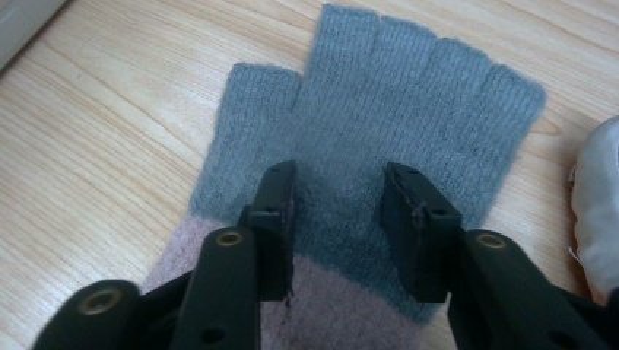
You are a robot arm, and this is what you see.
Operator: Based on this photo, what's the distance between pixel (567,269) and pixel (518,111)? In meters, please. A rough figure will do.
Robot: 0.06 m
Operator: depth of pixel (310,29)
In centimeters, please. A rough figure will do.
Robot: 14 cm
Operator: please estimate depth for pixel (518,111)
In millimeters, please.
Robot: 122 mm
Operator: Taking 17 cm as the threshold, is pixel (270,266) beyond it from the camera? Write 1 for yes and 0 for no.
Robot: 0
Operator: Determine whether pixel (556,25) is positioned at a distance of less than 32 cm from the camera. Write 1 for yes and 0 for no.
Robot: 1
